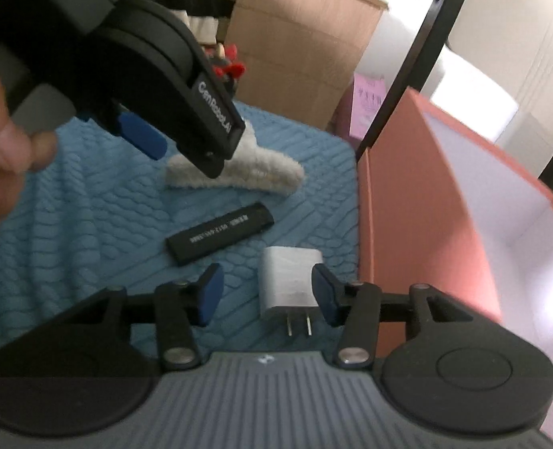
The black lighter at [220, 238] is at a depth of 21.2 cm.
The straight-line distance between the white charger plug at [290, 284] and the clip at [263, 170] is 10.0 cm.
The actual distance between the black lighter at [220, 238] and the point at [234, 41] is close to 79.9 cm.
The distance separating the point at [173, 328] and the point at [424, 42] is roughly 33.3 cm.
The distance between the lens and the point at [173, 328] is 6.8 cm.
As far as I can tell, the white charger plug at [290, 284] is 18.4 cm from the camera.
